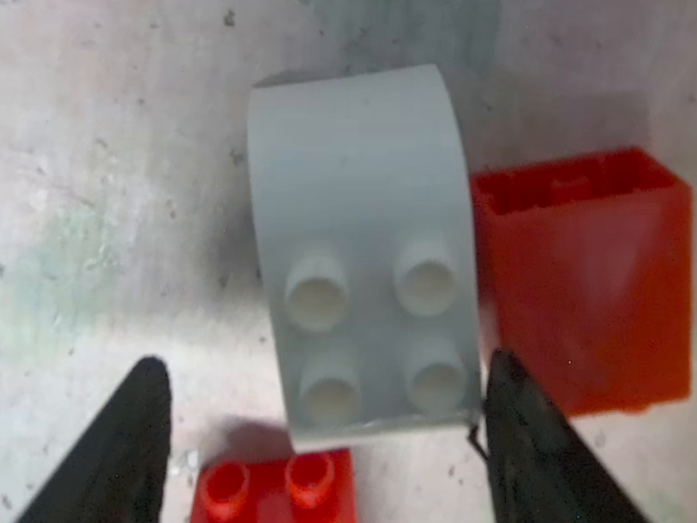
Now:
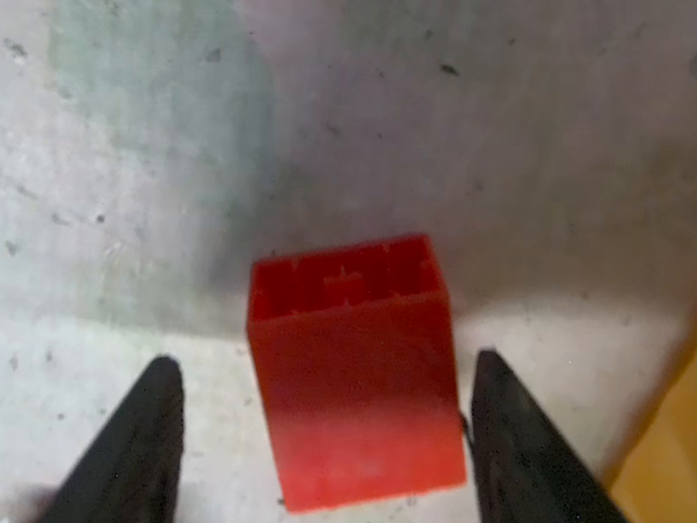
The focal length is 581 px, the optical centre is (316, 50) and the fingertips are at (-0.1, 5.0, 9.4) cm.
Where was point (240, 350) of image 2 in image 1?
[457, 257]
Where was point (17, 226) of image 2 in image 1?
[243, 136]
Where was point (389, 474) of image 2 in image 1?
[612, 381]
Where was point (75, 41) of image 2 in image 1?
out of view
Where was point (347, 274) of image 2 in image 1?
[571, 180]
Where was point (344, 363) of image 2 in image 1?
[581, 258]
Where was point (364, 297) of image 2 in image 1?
[591, 200]
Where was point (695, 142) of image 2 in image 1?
out of view
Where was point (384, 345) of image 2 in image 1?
[621, 240]
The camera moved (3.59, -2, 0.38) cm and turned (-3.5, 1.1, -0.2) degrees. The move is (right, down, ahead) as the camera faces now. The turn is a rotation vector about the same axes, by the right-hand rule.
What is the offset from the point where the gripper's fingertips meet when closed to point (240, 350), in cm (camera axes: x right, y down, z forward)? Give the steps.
Match in image 1: (457, 257)
Lens distortion: small
Corrected for the turn = (457, 257) rotated by (3.5, -1.1, 0.2) degrees = (442, 217)
Disparity in x = 442 - 240 = 202 px
Pixels from centre = 442 - 316 = 126 px
Depth = (focal length * move right - pixels from centre * move ahead) / disparity = (581 * 3.59 - 126 * 0.38) / 202 = (2085.79 - 47.88) / 202 = 2037.91 / 202 = 10.1 cm
Right of the camera: about -1.3 cm
Down from the camera: about 4.9 cm
Offset = (right, down, depth) - fingertips = (-1.3, 4.9, 10.1) - (-0.1, 5.0, 9.4) = (-1.2, -0.1, 0.7) cm
Between the fingers? maybe
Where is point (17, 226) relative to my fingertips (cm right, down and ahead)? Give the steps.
Match in image 1: (243, 136)
Lens distortion: small
Corrected for the turn = (243, 136) rotated by (3.5, -1.1, 0.2) degrees = (232, 100)
Disparity in x = 232 - 17 = 215 px
Pixels from centre = 232 - 316 = -84 px
Depth = (focal length * move right - pixels from centre * move ahead) / disparity = (581 * 3.59 - (-84) * 0.38) / 215 = (2085.79 - (-31.92)) / 215 = 2117.71 / 215 = 9.8 cm
Right of the camera: about -5.1 cm
Down from the camera: about 2.8 cm
Offset = (right, down, depth) - fingertips = (-5.1, 2.8, 9.8) - (-0.1, 5.0, 9.4) = (-5.0, -2.2, 0.4) cm
Between the fingers? no
